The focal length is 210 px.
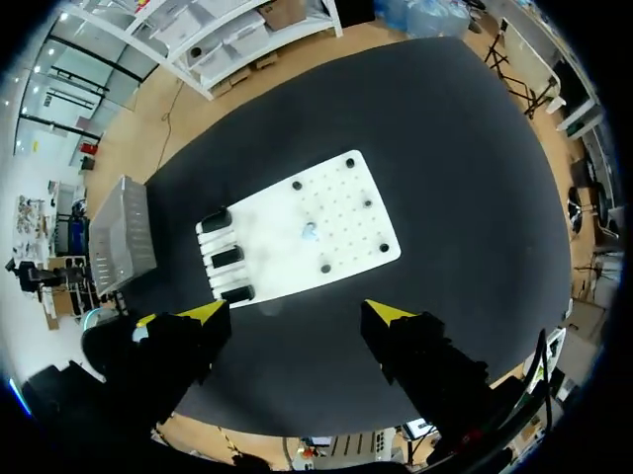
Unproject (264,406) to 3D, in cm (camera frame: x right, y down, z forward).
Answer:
(-7.8, 35.0, 30.0)

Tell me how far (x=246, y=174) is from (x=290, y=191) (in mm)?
87

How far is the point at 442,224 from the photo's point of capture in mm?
238

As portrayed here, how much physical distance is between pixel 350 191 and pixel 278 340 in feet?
0.820

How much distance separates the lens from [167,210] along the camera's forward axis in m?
0.381

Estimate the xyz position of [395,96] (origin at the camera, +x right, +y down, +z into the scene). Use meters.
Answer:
(0.145, -0.214, 0.259)

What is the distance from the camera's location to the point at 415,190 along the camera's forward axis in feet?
0.822

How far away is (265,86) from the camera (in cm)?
120.2

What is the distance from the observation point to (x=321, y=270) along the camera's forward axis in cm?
26.8

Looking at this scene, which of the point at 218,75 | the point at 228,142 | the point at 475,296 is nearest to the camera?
the point at 475,296

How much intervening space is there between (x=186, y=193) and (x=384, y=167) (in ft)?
1.174

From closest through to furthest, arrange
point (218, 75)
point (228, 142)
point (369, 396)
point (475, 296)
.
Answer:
1. point (475, 296)
2. point (369, 396)
3. point (228, 142)
4. point (218, 75)

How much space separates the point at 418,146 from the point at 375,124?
72mm

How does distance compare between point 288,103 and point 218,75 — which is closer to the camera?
point 288,103

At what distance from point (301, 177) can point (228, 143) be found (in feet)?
0.536

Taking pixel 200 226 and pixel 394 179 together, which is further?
pixel 200 226

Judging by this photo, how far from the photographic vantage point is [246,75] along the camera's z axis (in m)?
1.212

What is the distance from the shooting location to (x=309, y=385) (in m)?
0.280

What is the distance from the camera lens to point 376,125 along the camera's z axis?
26.8cm

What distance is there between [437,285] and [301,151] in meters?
0.277

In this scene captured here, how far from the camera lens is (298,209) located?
0.951 feet

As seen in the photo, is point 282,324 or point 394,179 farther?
point 282,324

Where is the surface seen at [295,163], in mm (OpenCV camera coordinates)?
(-13, -100, 301)
